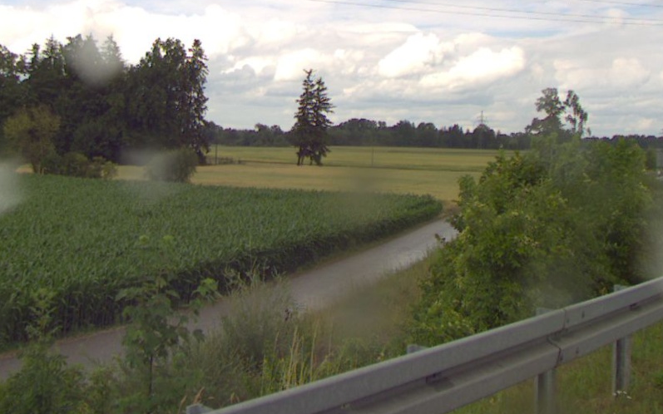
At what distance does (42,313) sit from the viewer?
2349 centimetres

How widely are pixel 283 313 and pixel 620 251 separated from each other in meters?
8.97

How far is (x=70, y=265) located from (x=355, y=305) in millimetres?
9517

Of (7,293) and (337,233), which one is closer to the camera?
(7,293)

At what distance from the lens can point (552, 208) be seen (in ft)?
37.5

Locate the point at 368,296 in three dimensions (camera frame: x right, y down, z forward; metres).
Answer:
(1.21, 3.10, 30.69)

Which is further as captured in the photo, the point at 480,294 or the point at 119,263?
the point at 119,263

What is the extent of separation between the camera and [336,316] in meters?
25.8

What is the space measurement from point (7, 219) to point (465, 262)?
35.8 metres

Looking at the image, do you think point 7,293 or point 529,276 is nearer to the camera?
point 529,276

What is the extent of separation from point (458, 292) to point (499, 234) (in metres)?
2.19

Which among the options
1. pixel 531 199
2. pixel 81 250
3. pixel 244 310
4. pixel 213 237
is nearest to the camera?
pixel 531 199

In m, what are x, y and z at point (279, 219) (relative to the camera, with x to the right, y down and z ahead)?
(-2.87, 0.64, 45.31)

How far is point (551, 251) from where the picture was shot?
1178 cm

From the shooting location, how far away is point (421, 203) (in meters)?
64.8

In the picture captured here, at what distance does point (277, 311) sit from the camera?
21.2 meters

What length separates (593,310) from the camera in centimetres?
1254

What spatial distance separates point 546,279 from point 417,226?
45.6m

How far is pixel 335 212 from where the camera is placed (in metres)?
48.1

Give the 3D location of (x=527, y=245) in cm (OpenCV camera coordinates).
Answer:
(239, 45, 1092)

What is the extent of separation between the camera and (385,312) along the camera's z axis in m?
28.7

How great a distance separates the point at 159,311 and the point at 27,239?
9.29m

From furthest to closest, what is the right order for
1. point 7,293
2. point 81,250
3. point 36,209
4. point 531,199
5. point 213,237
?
1. point 36,209
2. point 213,237
3. point 81,250
4. point 7,293
5. point 531,199
